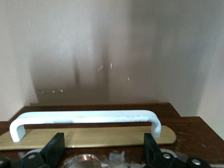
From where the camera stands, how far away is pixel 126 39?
262 mm

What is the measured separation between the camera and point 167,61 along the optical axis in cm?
28.3

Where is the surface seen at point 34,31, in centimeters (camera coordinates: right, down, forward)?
(-14.6, -10.1, 24.9)

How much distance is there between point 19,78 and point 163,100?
0.325 m

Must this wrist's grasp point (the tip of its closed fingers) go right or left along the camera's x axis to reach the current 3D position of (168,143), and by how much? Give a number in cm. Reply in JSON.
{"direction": "right", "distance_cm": 8.1}

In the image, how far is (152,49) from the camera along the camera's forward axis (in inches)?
10.69

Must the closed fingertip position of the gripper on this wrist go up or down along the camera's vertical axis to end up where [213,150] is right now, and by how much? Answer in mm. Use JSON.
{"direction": "down", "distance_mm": 19}

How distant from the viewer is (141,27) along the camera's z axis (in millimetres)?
254

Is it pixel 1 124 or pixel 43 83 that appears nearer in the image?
pixel 1 124

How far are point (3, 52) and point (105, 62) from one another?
0.200 metres

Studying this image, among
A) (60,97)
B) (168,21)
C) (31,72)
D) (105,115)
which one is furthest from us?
(60,97)

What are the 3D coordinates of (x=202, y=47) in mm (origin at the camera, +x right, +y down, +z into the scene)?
(182, -78, 274)

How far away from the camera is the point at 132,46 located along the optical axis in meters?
0.268

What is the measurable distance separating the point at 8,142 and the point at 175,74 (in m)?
0.310

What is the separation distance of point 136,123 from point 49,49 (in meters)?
0.213

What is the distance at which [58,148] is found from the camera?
13.4cm

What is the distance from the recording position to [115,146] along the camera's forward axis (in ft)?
0.537

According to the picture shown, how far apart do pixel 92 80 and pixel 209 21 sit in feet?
0.834

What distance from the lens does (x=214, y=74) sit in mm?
300

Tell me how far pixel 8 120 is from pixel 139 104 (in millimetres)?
322

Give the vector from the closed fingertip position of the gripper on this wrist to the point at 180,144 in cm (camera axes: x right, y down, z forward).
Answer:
(9.9, 1.5, 1.2)

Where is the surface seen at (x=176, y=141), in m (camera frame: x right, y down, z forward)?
(0.085, 0.075, 0.181)

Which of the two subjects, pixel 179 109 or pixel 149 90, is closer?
pixel 149 90

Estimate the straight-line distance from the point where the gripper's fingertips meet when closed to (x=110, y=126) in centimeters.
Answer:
3.8

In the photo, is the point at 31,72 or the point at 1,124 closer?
the point at 1,124

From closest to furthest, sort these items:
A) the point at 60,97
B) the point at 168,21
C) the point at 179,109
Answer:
the point at 168,21
the point at 60,97
the point at 179,109

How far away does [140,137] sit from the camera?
0.173m
